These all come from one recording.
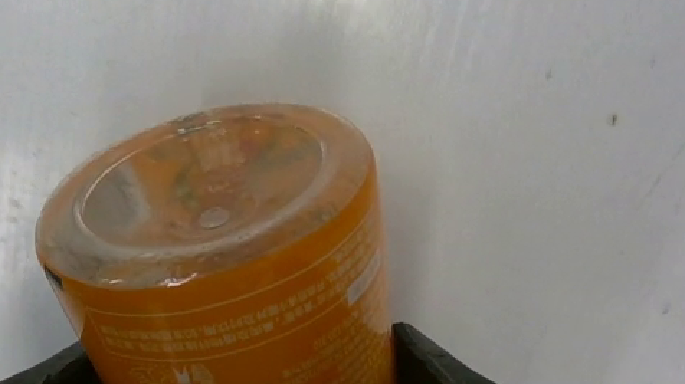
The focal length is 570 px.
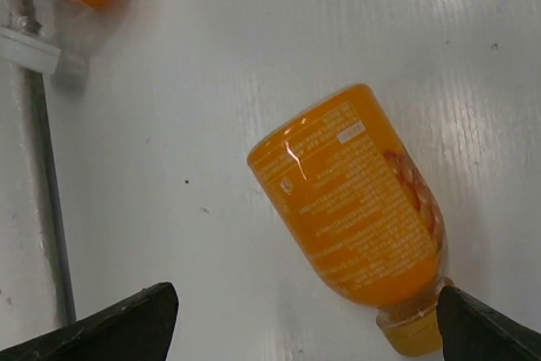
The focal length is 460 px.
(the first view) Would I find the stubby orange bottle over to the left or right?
Left

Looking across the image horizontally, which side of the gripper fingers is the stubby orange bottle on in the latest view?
Right

